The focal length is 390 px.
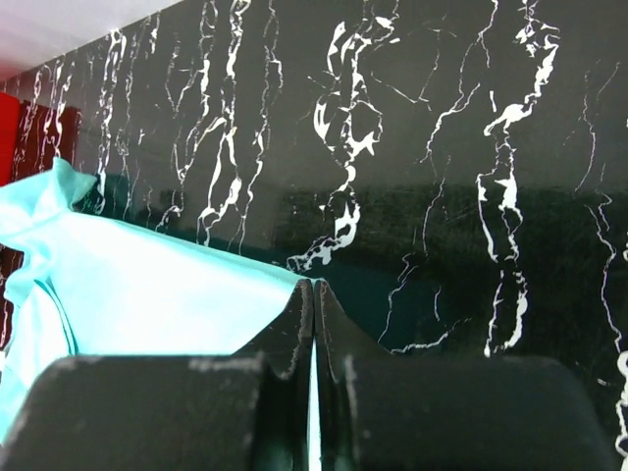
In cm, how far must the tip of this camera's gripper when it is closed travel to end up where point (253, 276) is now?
12.3

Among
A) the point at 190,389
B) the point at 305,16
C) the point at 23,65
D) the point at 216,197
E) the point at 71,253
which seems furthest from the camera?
the point at 23,65

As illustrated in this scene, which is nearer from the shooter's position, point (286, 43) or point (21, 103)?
point (286, 43)

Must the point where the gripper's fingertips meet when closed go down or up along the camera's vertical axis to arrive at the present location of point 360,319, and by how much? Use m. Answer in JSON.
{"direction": "down", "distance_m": 0.027}

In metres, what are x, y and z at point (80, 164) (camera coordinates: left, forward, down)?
(0.287, 0.460, -0.091)

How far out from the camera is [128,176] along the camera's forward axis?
0.392 m

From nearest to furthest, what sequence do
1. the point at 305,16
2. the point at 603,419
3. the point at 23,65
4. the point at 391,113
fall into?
the point at 603,419
the point at 391,113
the point at 305,16
the point at 23,65

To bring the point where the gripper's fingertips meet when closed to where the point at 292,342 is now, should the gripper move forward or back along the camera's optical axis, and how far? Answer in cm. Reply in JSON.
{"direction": "back", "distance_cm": 6.2}

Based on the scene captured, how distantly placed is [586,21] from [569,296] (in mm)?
124

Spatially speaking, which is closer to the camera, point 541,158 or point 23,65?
point 541,158

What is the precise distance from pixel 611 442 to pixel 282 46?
0.971ft

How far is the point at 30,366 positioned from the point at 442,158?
21.04 inches

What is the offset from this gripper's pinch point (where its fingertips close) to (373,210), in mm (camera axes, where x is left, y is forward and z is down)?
(-34, 76, -36)

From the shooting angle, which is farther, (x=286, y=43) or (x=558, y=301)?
(x=286, y=43)

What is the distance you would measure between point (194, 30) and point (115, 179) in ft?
0.568

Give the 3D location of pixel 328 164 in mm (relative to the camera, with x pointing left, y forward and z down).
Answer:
(-7, 247, -48)

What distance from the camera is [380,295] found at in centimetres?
21.7

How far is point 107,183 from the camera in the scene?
1.364ft

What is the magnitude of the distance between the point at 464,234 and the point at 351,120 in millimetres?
101

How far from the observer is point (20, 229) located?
0.421 meters

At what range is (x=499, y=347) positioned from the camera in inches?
7.04

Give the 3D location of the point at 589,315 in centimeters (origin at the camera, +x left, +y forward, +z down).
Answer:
(-11.4, 16.0, 3.2)

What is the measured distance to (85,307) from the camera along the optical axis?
407 mm

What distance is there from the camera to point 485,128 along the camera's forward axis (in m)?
0.193

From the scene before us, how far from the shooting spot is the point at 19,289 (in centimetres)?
48.4

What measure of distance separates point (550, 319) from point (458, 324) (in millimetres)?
40

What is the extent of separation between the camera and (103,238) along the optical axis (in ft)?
1.255
